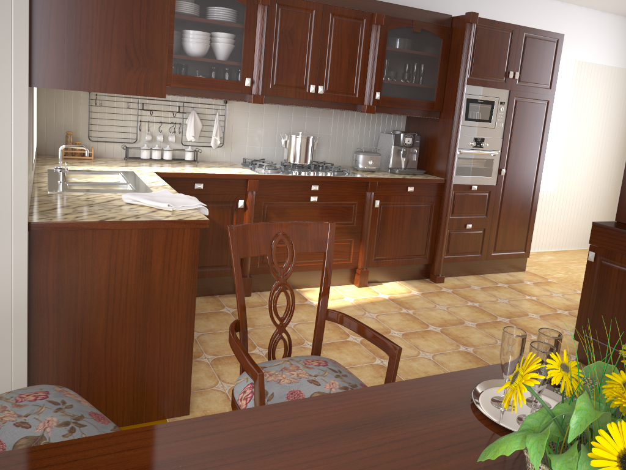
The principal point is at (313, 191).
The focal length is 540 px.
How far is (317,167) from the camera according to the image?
4.03m

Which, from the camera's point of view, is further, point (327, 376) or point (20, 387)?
point (20, 387)

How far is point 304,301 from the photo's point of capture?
3560 mm

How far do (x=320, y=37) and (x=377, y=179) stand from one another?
41.2 inches

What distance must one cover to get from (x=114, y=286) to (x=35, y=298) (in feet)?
0.84

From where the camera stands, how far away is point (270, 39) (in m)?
3.47

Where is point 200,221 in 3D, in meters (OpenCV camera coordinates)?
(-0.43, 0.11, 2.06)

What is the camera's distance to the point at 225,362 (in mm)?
2647

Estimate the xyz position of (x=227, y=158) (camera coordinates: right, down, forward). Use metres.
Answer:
(-0.63, -0.25, 3.96)

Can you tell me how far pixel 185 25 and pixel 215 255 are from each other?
1.42 metres

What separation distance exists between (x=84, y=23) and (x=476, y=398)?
63.6 inches

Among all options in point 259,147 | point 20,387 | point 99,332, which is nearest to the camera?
point 20,387

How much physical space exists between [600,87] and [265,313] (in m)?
4.36

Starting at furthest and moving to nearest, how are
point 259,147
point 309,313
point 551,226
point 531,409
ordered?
1. point 551,226
2. point 259,147
3. point 309,313
4. point 531,409

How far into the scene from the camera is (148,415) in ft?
6.93

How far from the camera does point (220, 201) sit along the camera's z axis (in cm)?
340

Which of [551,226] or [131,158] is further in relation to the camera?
[551,226]

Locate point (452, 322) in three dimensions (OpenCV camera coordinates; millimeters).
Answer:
(887, 828, 3431)

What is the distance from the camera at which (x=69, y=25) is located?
1766 mm

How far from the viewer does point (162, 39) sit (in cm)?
190

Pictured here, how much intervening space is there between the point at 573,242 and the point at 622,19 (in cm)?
235

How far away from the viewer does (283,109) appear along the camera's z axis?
4.09m

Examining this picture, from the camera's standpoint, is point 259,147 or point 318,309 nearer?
point 318,309
